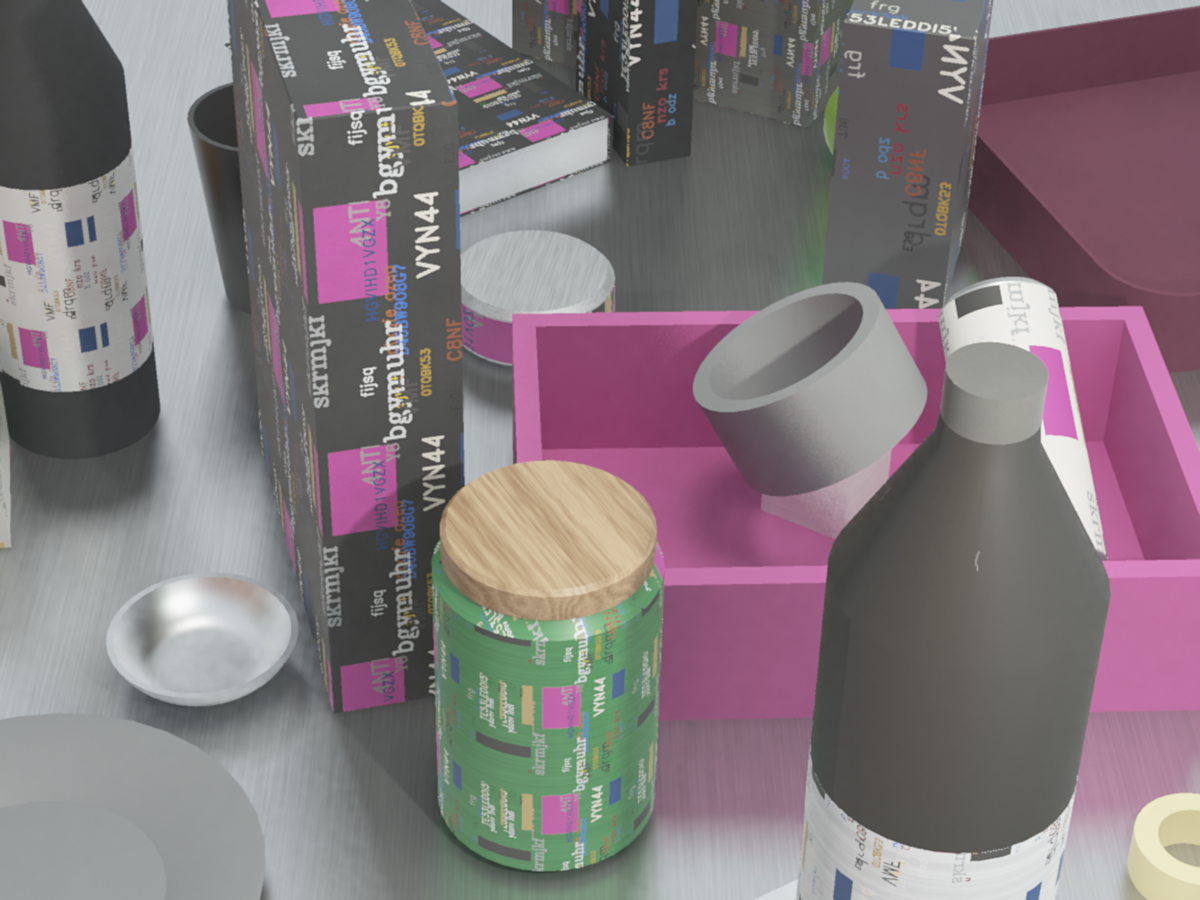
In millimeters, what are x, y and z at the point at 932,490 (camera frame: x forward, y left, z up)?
(742, -99, -12)

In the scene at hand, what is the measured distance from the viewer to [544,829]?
969 mm

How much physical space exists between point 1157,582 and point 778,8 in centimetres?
52.5

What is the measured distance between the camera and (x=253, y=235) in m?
1.096

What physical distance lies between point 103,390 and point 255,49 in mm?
259

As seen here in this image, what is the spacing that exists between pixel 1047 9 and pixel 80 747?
2.829ft

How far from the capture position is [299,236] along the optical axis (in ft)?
3.052

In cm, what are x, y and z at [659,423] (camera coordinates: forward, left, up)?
(120.3, -2.9, 1.3)

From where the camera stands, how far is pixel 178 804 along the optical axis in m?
1.002

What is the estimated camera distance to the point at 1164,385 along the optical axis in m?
1.136

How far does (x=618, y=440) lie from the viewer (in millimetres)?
1208

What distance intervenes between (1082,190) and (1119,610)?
1.432 ft

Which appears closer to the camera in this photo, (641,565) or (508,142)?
(641,565)

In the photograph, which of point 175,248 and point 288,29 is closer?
point 288,29

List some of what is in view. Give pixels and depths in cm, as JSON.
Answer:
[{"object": "can", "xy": [528, 285], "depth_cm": 126.6}, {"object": "bottle", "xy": [956, 660], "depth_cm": 74.3}]

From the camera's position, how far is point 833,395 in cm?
106.3

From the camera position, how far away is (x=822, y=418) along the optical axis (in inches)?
41.96

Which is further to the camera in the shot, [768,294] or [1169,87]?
[1169,87]
